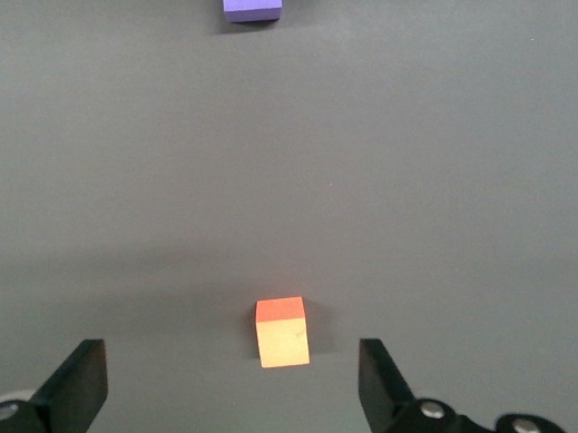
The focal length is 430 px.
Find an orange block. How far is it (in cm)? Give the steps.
Position in the image: (280, 322)
Endpoints: (278, 298), (285, 365)
Size in the image = sqrt((285 - 278)**2 + (365 - 298)**2) = 67 px
Real size ~ 8.3 cm
Distance = focal length * real size / size in the image = 430 * 8.3 / 67 = 53.3 cm
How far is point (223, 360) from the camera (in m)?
0.60
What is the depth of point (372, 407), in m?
0.13
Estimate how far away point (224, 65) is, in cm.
52.1
